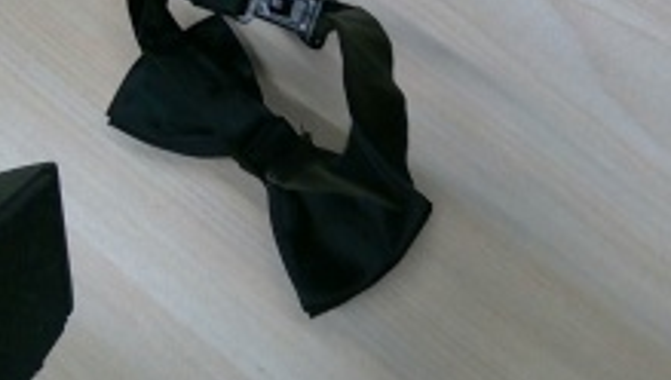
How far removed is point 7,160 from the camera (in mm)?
221

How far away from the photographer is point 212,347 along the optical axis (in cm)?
20.7

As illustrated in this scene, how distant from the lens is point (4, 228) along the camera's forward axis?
7.6cm

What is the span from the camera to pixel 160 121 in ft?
0.666

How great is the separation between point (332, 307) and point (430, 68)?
78 millimetres

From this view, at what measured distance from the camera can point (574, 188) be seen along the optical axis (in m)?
0.198

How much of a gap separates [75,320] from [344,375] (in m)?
0.087

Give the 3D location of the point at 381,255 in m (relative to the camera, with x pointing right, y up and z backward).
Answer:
(0.013, -0.019, -0.195)

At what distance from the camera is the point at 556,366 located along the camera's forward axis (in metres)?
0.194

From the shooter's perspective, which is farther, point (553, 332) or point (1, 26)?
point (1, 26)

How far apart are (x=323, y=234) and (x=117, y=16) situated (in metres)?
0.102

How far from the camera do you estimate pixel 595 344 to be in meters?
0.194

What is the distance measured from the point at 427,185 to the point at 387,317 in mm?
41

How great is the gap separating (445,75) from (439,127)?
1.6cm

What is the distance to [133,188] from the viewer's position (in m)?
0.214

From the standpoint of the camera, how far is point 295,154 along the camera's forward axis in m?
0.193

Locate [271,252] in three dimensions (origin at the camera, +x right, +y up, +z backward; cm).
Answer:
(-2.0, -1.9, -20.7)

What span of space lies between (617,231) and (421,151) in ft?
0.200

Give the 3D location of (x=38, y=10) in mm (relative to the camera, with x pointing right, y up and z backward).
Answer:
(-103, 62, -224)

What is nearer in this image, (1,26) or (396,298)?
(396,298)

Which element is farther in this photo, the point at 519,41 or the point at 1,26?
the point at 1,26
